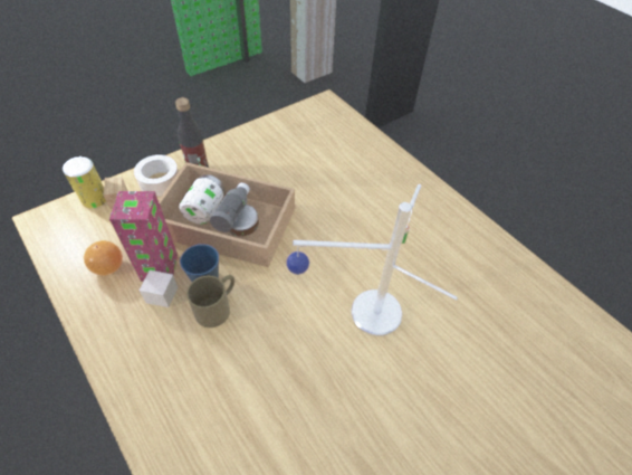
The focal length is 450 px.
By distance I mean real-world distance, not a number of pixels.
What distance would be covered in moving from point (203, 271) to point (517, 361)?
2.401ft

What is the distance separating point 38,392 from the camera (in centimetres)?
175.6

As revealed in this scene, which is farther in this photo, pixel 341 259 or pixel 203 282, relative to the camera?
pixel 341 259

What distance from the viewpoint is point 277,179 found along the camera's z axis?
4.178 feet

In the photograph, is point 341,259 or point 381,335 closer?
point 381,335

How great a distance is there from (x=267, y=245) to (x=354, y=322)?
0.263 m

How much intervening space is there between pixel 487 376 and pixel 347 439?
1.064ft

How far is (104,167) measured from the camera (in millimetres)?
2534

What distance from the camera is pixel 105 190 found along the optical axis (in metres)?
1.155

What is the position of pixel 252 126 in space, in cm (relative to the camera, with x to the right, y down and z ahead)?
(-19.6, -34.3, 141.4)

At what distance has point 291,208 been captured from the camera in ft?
3.839

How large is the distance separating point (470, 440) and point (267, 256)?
57.2cm

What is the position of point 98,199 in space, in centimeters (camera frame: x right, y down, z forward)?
(-55.2, -9.6, 116.9)

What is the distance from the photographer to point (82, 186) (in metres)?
1.118

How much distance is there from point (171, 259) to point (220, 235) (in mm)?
125

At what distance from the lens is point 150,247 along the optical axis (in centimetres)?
95.1

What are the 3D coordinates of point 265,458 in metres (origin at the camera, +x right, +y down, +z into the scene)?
(-0.093, 0.405, 0.822)

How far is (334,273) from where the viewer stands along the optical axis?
108.1 centimetres

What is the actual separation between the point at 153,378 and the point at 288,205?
494mm

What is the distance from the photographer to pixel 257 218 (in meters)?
1.136

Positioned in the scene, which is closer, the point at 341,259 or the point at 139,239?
the point at 139,239
